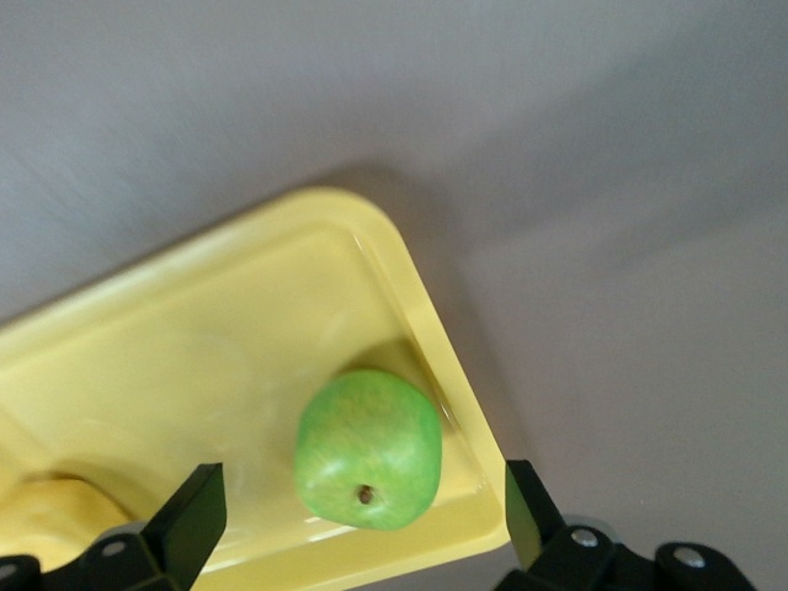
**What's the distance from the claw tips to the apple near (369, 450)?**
The straight-line distance between the gripper tips and the apple near (369, 450) is 0.058 metres.

